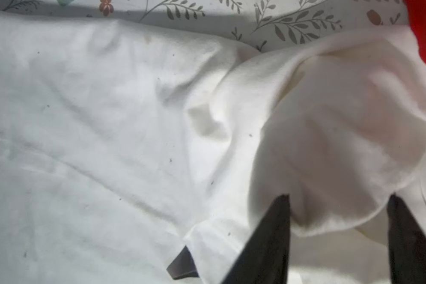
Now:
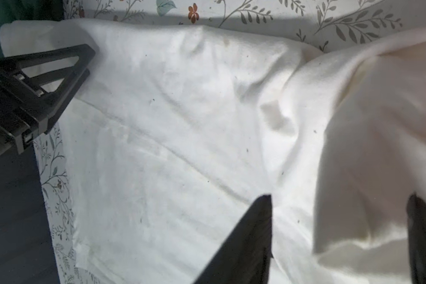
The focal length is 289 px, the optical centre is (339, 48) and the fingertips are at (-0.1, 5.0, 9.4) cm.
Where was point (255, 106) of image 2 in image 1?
[181, 110]
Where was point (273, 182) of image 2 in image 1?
[201, 194]
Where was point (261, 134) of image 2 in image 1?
[188, 141]
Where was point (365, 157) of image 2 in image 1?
[304, 150]
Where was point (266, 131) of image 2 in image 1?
[193, 137]
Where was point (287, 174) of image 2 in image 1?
[218, 184]
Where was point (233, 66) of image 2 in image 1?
[156, 66]
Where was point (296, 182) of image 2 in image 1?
[227, 191]
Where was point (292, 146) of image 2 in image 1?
[223, 153]
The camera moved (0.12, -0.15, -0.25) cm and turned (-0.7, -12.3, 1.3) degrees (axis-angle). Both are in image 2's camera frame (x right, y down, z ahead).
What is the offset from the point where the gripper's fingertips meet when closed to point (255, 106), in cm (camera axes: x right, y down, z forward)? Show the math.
Same point in image 1: (181, 110)
Lens distortion: small
Without the rotation = (181, 110) rotated by (0.7, 12.3, -1.3) degrees = (256, 104)
Parallax in y = 104 - 106 = -2 px, too small to triangulate
Depth by eye: about 21.9 cm
Right of the camera: about -6.4 cm
Down from the camera: about 4.1 cm
Offset = (right, down, depth) - fingertips = (-6.4, 4.1, 21.9) - (-0.1, 5.0, 9.4) = (-6.3, -0.9, 12.5) cm
Would the fingertips close on that exact spot? no
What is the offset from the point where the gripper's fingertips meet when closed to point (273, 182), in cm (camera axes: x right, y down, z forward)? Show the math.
Same point in image 1: (201, 194)
Lens distortion: small
Without the rotation = (201, 194) rotated by (0.7, 12.3, -1.3) degrees = (275, 182)
Parallax in x = 275 - 273 = 2 px, too small to triangulate
Depth by eye: about 21.1 cm
Right of the camera: about -4.8 cm
Down from the camera: about 9.2 cm
Offset = (right, down, depth) - fingertips = (-4.8, 9.2, 21.1) - (-0.1, 5.0, 9.4) = (-4.7, 4.2, 11.7) cm
Would the fingertips close on that exact spot? no
